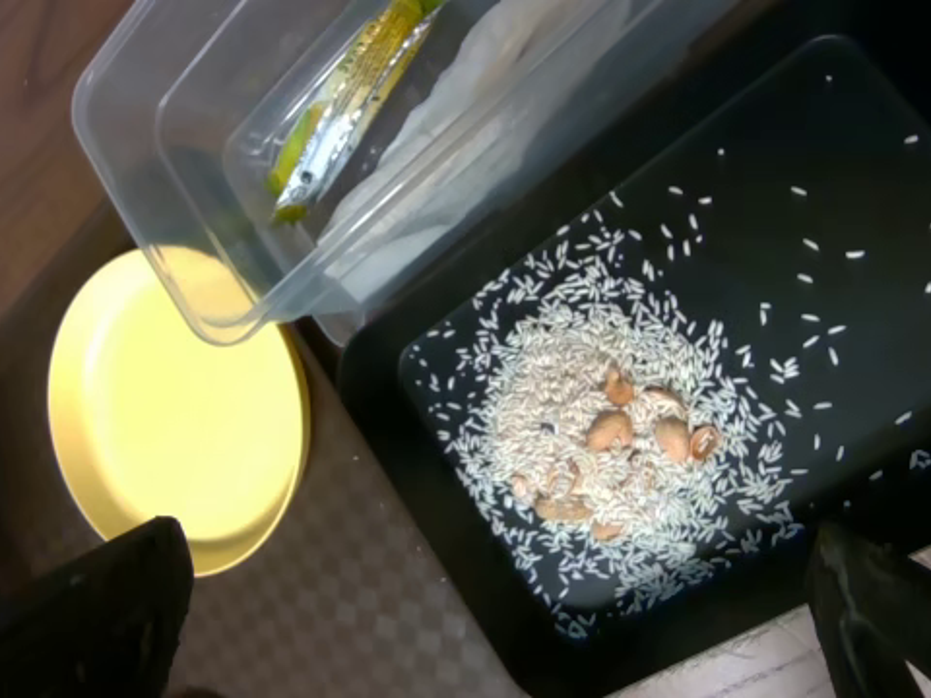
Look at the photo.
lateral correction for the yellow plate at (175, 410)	left
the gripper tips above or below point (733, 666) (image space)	above
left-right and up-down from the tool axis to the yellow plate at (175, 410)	left: 188 mm, then down: 116 mm
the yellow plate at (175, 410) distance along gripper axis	247 mm
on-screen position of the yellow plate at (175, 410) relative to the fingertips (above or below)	above
